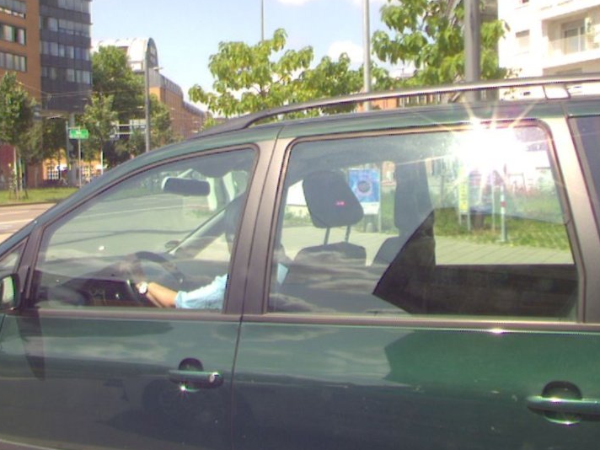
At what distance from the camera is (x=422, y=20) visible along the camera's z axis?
794 inches

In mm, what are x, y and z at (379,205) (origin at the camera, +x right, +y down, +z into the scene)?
(252, -64, 2723)

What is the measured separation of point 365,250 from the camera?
279 centimetres

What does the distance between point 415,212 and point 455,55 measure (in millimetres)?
17319

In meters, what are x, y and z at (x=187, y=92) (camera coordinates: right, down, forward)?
(-3.84, -4.33, 27.76)

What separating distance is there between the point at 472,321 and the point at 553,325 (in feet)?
1.14

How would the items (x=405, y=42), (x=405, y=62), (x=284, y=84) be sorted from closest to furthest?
1. (x=405, y=42)
2. (x=405, y=62)
3. (x=284, y=84)

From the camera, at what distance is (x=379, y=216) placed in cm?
273

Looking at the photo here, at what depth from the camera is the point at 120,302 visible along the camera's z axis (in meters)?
3.36

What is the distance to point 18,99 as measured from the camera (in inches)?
1512

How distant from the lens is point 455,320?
382cm

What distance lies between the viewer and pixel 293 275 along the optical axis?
246 cm

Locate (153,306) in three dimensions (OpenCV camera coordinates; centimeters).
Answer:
(-62, 33, 346)

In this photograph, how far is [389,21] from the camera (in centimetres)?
1905

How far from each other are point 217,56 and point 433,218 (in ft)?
82.2

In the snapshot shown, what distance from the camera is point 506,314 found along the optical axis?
378 centimetres

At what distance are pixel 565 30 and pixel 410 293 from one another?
5037 cm

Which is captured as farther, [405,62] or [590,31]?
[590,31]

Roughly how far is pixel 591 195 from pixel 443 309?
5.75 ft

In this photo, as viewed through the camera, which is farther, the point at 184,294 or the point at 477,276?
the point at 477,276

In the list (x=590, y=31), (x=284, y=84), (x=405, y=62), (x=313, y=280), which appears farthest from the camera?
(x=590, y=31)

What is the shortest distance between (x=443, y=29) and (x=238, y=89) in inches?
401
